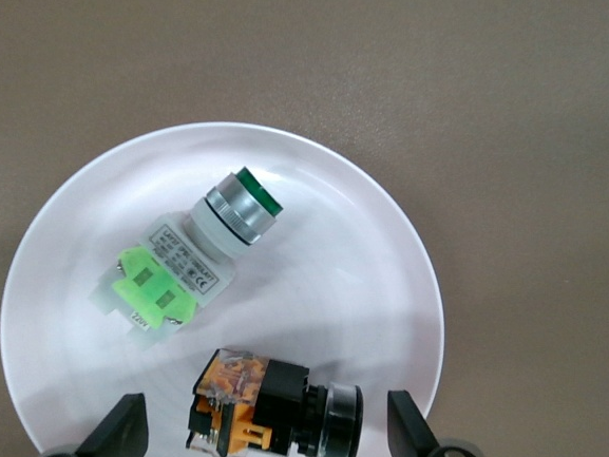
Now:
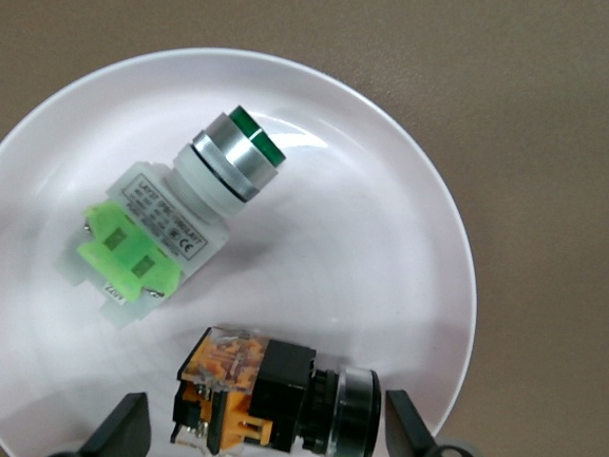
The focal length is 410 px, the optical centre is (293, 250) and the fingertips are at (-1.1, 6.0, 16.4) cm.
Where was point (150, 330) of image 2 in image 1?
[168, 351]
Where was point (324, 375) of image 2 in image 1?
[316, 390]
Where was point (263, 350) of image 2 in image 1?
[264, 369]
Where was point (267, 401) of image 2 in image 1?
[268, 412]
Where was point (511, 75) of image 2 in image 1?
[471, 136]
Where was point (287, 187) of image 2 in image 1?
[285, 230]
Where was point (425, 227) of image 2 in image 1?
[400, 262]
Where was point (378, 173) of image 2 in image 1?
[360, 218]
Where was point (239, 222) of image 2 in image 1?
[244, 260]
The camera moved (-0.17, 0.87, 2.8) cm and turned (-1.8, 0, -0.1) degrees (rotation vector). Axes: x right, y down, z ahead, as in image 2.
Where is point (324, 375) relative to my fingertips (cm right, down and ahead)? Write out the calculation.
Same point in image 1: (316, 390)
Lens distortion: small
Without the rotation = (316, 390) rotated by (1.8, 0, 0.1) degrees = (316, 376)
Disparity in x = 316 - 324 = -8 px, too small to triangulate
Depth: about 14.7 cm
Right of the camera = (x - centre x) * depth / focal length = (324 - 293) * 14.7 / 410 = 1.1 cm
Down from the camera = (y - centre y) * depth / focal length = (375 - 250) * 14.7 / 410 = 4.5 cm
Offset = (right, down, depth) - fingertips = (1.1, 4.5, 14.7) - (-1.1, 6.0, 16.4) = (2.2, -1.5, -1.7) cm
Between the fingers? maybe
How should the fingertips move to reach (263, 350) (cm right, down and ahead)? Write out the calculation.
Same point in image 1: (264, 369)
Lens distortion: small
Without the rotation = (264, 369) rotated by (1.8, 0, 0.1) degrees = (264, 355)
Disparity in y = 355 - 350 = 5 px, too small to triangulate
Depth: about 15.2 cm
Right of the camera = (x - centre x) * depth / focal length = (263 - 293) * 15.2 / 410 = -1.1 cm
Down from the camera = (y - centre y) * depth / focal length = (350 - 250) * 15.2 / 410 = 3.7 cm
Offset = (right, down, depth) - fingertips = (-1.1, 3.7, 15.2) - (-1.1, 6.0, 16.4) = (0.0, -2.3, -1.2) cm
Between the fingers? no
